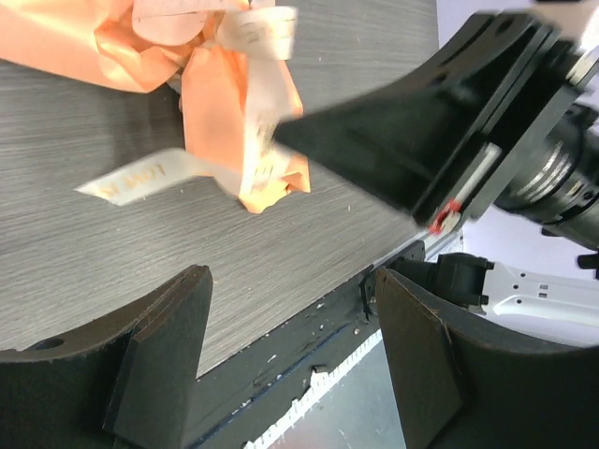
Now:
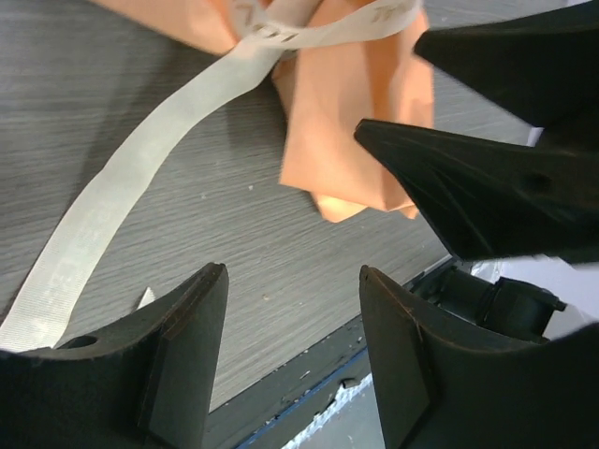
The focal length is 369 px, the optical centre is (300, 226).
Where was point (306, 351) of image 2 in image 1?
[267, 335]
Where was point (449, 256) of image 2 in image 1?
[397, 250]
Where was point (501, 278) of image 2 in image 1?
[439, 255]
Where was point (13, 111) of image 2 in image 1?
[1, 145]
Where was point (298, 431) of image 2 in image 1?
[278, 416]
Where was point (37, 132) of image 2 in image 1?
[18, 157]
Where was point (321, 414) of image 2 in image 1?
[299, 401]
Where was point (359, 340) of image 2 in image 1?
[321, 327]
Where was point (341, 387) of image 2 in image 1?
[313, 373]
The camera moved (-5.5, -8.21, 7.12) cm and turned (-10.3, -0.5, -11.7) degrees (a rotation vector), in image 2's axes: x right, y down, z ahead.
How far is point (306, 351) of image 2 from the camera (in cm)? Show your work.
Same point in image 1: (267, 335)
Lens distortion: small
Corrected for the turn = (267, 335) rotated by (10.3, 0.5, 11.7) degrees = (257, 258)
Shift in y = 258 - 351 = -93 px
Pixels from centre = 258 - 226 = 32 px
Depth = (focal length * move down - pixels from centre * move ahead) / shift = (369 * (-8.21) - 32 * 7.12) / (-93) = (-3029.49 - 227.84) / (-93) = -3257.33 / (-93) = 35.0 cm
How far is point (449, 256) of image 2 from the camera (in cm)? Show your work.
Same point in image 1: (397, 250)
Lens distortion: small
Corrected for the turn = (397, 250) rotated by (10.3, 0.5, 11.7) degrees = (400, 204)
Shift in y = 204 - 256 = -52 px
Pixels from centre = 204 - 226 = -22 px
Depth = (focal length * move down - pixels from centre * move ahead) / shift = (369 * (-8.21) - (-22) * 7.12) / (-52) = (-3029.49 - (-156.64)) / (-52) = -2872.85 / (-52) = 55.2 cm
